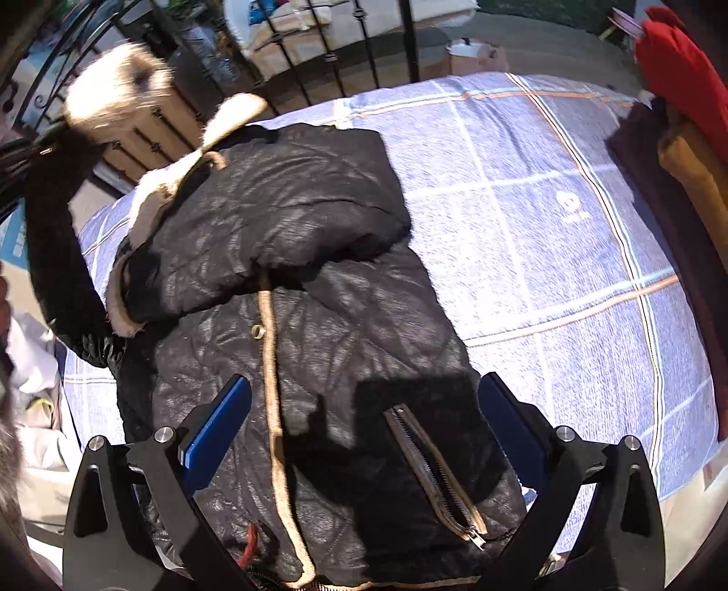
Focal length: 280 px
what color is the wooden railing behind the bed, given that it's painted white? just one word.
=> black
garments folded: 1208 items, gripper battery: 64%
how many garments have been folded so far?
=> 1208 items
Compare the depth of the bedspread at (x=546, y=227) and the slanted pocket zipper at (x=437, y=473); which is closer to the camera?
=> the slanted pocket zipper
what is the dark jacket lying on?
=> it's lying on a blue checked bedsheet.
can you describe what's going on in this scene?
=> a black quilted jacket with tan trim is laid out on a blue checked cloth, with two gripper fingers reaching in over it. more clothes are piled along the right side, and there's a black metal railing at the back.
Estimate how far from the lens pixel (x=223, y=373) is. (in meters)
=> 0.26 m
